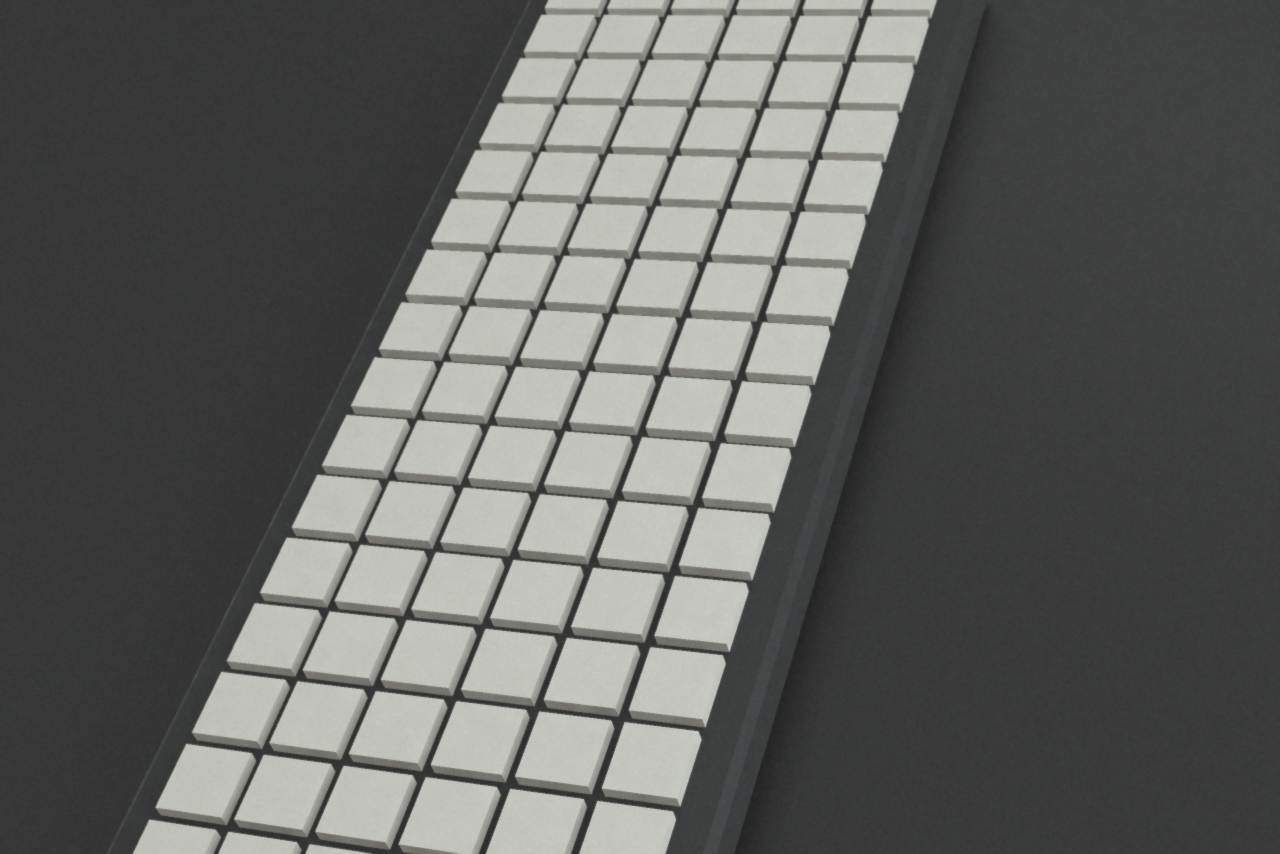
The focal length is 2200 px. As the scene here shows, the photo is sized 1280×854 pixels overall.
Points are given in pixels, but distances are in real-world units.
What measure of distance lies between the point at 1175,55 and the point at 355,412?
233mm

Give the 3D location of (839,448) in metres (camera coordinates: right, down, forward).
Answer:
(0.045, 0.005, 0.495)

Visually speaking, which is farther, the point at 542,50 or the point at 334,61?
the point at 334,61

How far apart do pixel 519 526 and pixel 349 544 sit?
0.04 metres

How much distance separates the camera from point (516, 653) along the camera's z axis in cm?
46.9

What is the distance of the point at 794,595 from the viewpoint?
469 millimetres

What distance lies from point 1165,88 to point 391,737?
0.868 ft

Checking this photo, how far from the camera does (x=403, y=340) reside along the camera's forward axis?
54.3 centimetres

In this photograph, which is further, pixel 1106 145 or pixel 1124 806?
pixel 1106 145

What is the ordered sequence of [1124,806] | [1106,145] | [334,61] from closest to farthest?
1. [1124,806]
2. [1106,145]
3. [334,61]

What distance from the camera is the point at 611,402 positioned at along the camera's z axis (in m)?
0.51

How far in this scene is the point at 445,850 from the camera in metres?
0.44

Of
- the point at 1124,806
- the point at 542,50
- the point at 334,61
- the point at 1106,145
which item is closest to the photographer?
the point at 1124,806

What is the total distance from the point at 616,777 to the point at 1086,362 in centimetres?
15.4

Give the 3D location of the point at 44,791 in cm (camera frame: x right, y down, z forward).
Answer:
(-13.4, 8.2, 49.4)

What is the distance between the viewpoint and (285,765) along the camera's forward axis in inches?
18.20

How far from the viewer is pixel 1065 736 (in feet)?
1.46

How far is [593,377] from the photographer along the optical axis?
520 millimetres

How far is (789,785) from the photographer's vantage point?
45.2cm

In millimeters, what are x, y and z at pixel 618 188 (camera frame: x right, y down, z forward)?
(-5, -61, 564)

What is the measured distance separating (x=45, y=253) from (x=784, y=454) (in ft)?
0.82

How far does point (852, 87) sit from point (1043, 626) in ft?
0.56
